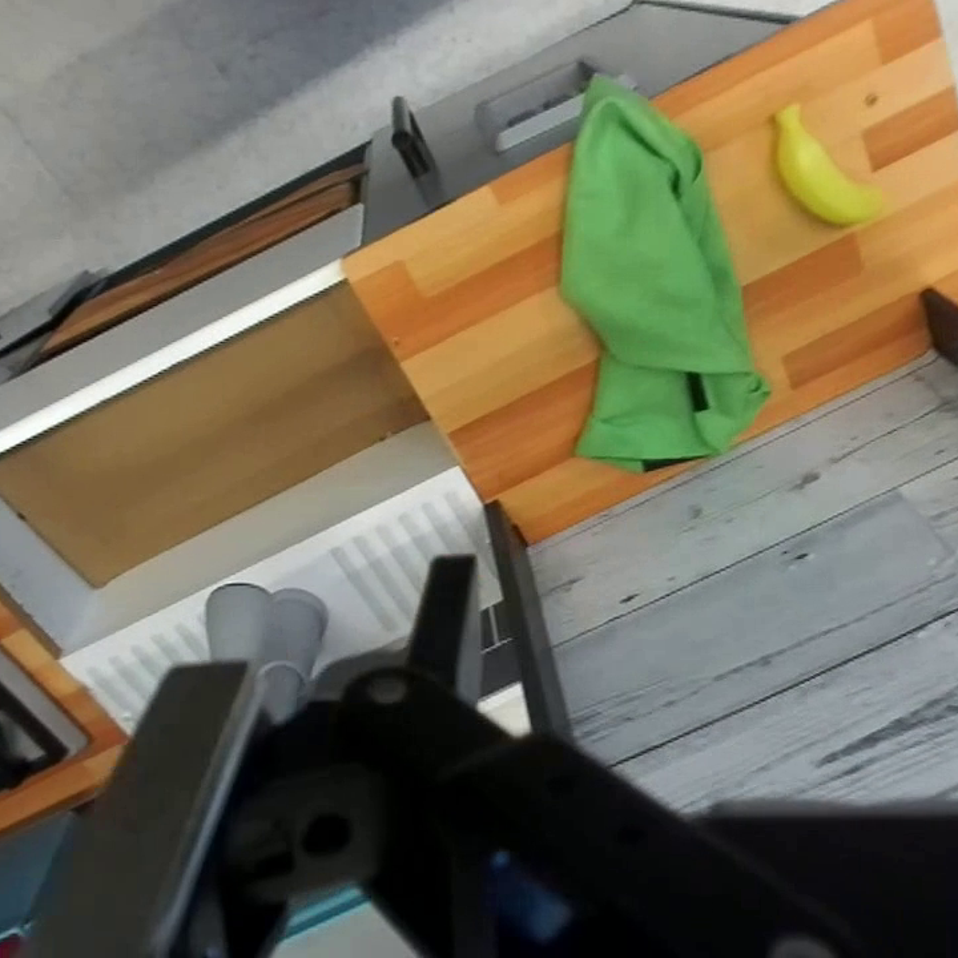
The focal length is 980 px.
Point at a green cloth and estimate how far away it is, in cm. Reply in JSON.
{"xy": [645, 261], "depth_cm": 58.1}
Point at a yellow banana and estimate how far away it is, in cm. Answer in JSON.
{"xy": [834, 197], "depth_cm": 59.4}
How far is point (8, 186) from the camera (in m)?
1.052
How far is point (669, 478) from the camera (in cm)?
69.8
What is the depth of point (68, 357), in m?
0.715
